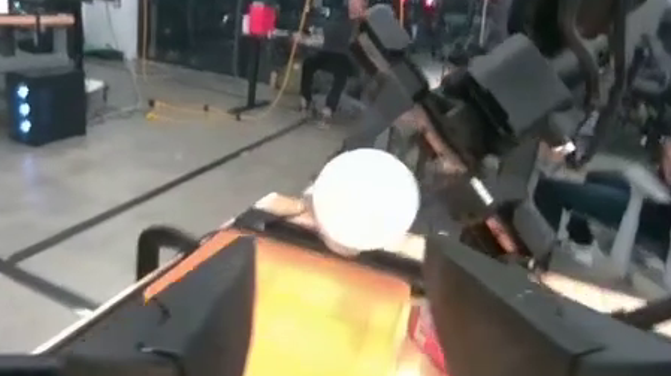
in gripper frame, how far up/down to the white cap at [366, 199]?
down 31 millimetres

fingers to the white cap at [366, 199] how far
112 millimetres

